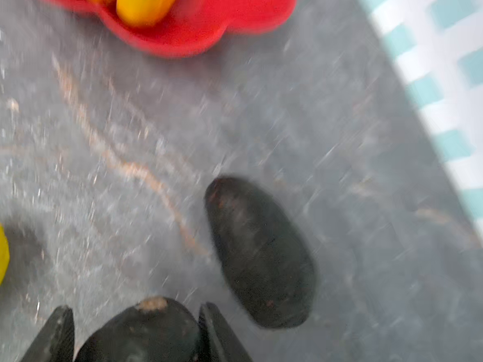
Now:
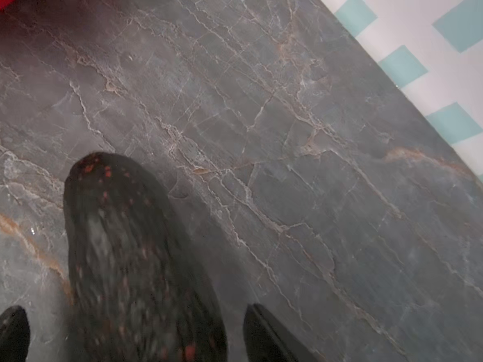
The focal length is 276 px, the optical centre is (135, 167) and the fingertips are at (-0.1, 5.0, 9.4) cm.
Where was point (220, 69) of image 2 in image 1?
[306, 113]
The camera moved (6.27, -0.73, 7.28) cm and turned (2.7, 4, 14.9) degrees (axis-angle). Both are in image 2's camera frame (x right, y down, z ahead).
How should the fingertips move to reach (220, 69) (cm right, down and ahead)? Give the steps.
Match in image 1: (306, 113)
Lens distortion: small
With the camera's turn undone = (306, 113) rotated by (-2.7, -4, -14.9) degrees = (262, 90)
Shift in x = 262 - 220 = 42 px
Pixels from centre = 262 - 135 = 127 px
Depth = (focal length * move right - pixels from centre * move ahead) / shift = (276 * 6.27 - 127 * 7.28) / 42 = (1730.52 - 924.56) / 42 = 805.96 / 42 = 19.2 cm
Right of the camera ≈ 5.9 cm
Down from the camera ≈ -6.4 cm
From the fingertips = (right, down, depth) - fingertips = (5.9, -6.4, 19.2) - (-0.1, 5.0, 9.4) = (6.0, -11.4, 9.8) cm
Would the fingertips close on that exact spot? no
